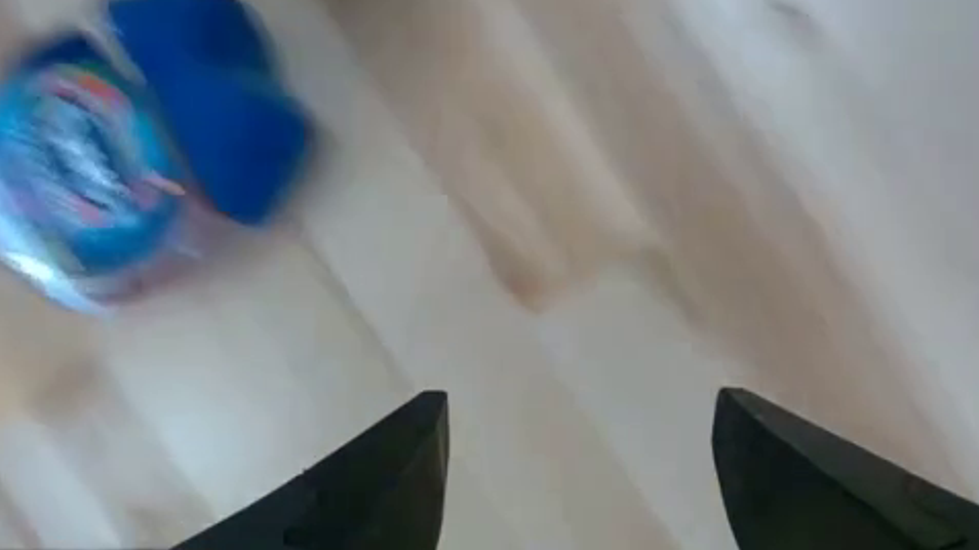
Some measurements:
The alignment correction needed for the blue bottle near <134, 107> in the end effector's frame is 4.3 inches to the left and 1.7 inches up.
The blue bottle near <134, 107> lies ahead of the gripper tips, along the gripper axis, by 3.1 inches.
